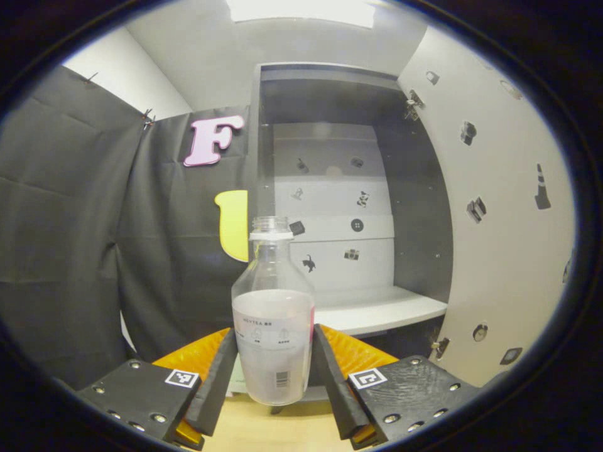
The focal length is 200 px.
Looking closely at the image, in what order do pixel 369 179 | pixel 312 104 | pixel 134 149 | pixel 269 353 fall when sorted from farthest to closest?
pixel 134 149 > pixel 369 179 > pixel 312 104 > pixel 269 353

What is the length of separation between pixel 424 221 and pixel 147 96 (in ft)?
7.324

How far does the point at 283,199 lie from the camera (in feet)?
2.022

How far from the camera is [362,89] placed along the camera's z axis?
40.8 cm

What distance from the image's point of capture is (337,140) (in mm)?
655

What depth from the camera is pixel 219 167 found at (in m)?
0.845

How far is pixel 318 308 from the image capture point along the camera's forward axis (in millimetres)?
431

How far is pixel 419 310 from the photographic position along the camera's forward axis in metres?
0.334

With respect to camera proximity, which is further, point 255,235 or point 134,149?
point 134,149

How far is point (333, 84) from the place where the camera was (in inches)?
15.60

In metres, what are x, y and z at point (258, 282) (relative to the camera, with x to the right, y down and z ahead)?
(-0.025, 0.039, 0.115)

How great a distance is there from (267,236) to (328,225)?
0.494 meters

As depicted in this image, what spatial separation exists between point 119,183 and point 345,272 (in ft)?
3.711

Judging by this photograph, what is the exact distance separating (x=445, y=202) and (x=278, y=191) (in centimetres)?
47.2

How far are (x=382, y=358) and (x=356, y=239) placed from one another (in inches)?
21.24

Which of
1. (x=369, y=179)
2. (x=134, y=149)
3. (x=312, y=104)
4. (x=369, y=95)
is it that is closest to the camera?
(x=369, y=95)

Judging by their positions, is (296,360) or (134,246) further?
(134,246)

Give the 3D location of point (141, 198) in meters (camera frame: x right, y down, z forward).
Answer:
(-0.776, -0.162, 0.744)

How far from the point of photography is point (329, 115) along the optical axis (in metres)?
0.599

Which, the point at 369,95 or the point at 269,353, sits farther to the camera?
the point at 369,95

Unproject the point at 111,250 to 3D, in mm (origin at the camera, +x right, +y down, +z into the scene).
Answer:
(-899, 132, 632)

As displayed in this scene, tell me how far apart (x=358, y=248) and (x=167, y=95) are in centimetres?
243.6

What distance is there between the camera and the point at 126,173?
0.730 m
